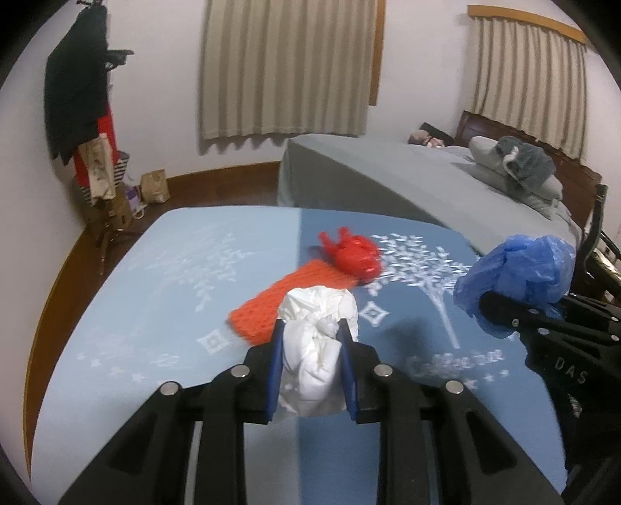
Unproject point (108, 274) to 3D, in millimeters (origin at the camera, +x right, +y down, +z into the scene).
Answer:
(-1058, 50, 913)

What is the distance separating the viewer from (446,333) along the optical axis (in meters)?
0.224

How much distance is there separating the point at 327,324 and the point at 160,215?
1.804 meters

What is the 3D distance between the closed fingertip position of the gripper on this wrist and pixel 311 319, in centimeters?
1.4

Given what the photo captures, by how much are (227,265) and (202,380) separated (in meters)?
0.153

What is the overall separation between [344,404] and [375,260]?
0.633ft

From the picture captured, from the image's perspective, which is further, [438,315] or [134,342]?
[438,315]

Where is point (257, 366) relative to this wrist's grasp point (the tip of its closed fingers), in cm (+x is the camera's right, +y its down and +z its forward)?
(-2.0, 0.3, -4.8)

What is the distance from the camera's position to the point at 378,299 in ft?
0.856

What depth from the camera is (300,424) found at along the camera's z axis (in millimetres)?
150

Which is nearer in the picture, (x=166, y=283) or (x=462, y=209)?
(x=166, y=283)

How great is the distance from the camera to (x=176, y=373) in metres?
0.168

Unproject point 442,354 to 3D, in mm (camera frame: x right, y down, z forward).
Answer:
(135, 91, 203)

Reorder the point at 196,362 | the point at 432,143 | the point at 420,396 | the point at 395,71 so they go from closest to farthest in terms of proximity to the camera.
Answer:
the point at 420,396 → the point at 196,362 → the point at 395,71 → the point at 432,143

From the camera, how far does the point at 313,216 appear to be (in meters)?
0.398

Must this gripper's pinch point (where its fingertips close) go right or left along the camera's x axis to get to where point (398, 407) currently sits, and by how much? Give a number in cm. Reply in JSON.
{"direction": "right", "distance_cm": 2.6}

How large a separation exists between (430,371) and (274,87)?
207.4cm

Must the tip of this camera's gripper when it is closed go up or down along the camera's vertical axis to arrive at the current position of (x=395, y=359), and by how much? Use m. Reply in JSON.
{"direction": "down", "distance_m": 0.054}

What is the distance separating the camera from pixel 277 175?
2.032m

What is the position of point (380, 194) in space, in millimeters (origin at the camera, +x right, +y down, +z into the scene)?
(267, -267, 849)

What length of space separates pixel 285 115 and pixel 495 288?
206.3 cm

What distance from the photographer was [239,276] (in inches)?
10.81

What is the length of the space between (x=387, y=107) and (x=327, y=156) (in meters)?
1.688

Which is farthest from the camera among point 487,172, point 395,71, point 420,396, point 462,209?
point 395,71

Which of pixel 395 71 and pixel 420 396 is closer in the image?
pixel 420 396

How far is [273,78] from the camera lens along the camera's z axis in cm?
145.9

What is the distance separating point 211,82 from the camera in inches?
50.44
